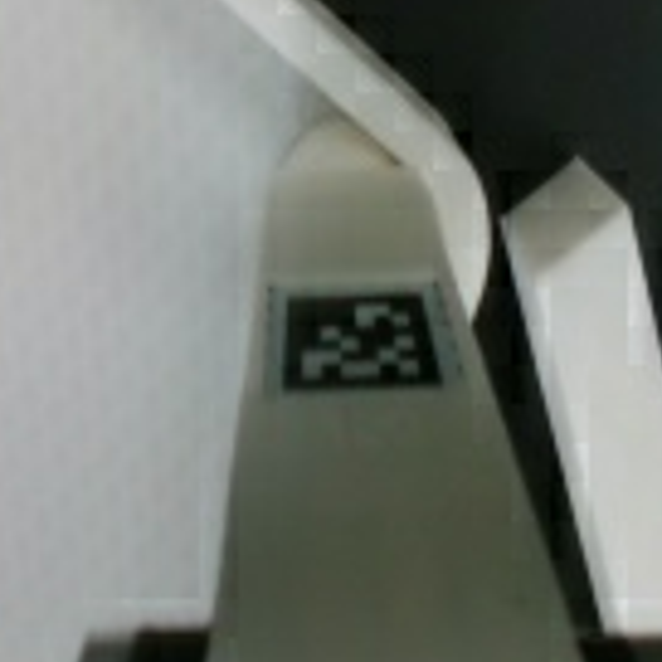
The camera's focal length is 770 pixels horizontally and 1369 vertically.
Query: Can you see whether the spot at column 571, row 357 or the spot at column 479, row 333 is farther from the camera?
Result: It's the spot at column 479, row 333.
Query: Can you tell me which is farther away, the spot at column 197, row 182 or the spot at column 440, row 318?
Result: I'd go with the spot at column 197, row 182.
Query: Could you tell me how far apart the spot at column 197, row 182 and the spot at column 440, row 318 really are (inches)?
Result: 3.5 in or so.
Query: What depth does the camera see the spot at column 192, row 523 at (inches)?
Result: The spot at column 192, row 523 sits about 7.7 in away.
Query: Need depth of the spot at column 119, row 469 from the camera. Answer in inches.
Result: Somewhere near 7.5 in.
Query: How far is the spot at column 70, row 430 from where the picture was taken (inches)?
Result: Roughly 7.4 in.
